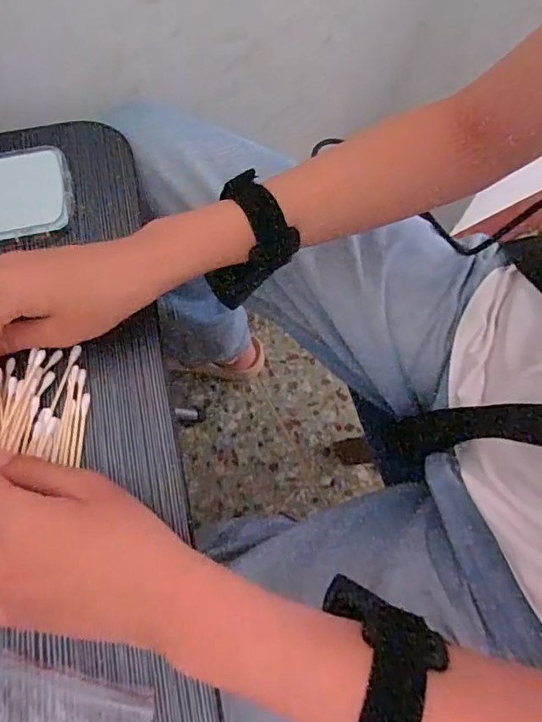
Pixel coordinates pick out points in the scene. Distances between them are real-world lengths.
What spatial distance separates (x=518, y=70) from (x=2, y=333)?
1.059ft

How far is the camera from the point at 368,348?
0.43 m

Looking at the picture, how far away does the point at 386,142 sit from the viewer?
0.32m

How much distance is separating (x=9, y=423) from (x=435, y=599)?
28.4 centimetres

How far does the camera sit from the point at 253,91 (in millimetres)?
550

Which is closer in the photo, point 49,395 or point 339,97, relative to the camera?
point 49,395

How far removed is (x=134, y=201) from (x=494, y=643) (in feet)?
1.21

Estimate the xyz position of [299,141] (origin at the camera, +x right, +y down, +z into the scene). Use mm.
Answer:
(38, -294, 655)

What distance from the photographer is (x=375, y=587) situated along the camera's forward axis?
372 mm

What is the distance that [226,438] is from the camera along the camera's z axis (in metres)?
0.80

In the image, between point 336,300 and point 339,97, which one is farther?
point 339,97

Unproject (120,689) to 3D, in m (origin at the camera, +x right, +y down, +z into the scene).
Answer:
(-0.071, 0.147, 0.256)

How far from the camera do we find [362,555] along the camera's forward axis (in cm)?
39.4

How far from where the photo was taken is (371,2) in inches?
20.38

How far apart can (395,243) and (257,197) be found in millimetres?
147

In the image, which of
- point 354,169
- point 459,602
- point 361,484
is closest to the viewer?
point 354,169

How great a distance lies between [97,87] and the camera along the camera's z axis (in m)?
0.45

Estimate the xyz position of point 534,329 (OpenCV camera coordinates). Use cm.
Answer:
(17.4, -2.5, 36.8)

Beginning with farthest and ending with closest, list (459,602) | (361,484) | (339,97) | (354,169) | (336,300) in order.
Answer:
(361,484)
(339,97)
(336,300)
(459,602)
(354,169)

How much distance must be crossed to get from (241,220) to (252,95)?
1.122 feet

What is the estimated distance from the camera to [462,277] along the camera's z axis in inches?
16.40

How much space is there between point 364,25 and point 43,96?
360mm
